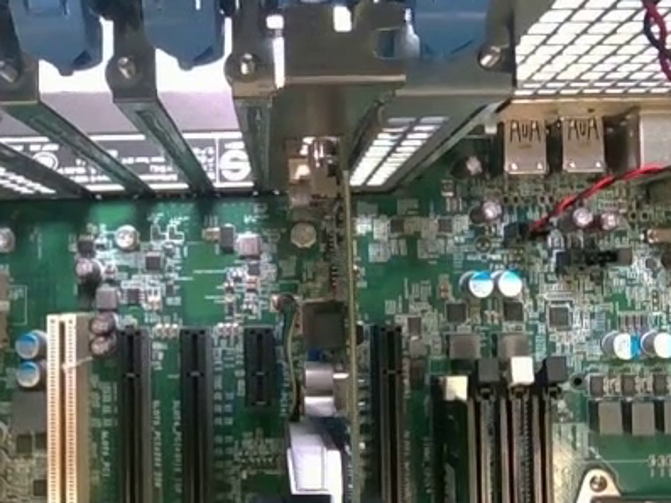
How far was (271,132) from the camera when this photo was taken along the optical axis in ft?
0.47

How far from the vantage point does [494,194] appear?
0.742 ft

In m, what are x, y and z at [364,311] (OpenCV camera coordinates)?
(0.009, 0.020, 0.221)

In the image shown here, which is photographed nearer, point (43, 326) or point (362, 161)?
point (362, 161)

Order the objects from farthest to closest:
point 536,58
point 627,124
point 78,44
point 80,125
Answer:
point 627,124 → point 536,58 → point 80,125 → point 78,44

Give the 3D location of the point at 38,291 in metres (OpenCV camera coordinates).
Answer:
(-0.099, 0.013, 0.212)

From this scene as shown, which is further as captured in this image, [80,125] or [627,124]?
[627,124]

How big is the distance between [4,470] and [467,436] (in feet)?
0.49

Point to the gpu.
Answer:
(320, 405)

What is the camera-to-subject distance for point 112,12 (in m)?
0.11

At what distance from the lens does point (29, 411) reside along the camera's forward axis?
0.21 m

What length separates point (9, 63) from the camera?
0.11 metres

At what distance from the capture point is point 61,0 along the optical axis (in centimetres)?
9.6

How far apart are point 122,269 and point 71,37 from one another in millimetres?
126

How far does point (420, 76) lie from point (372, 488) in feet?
0.48

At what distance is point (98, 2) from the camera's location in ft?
0.34

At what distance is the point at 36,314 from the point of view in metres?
0.21
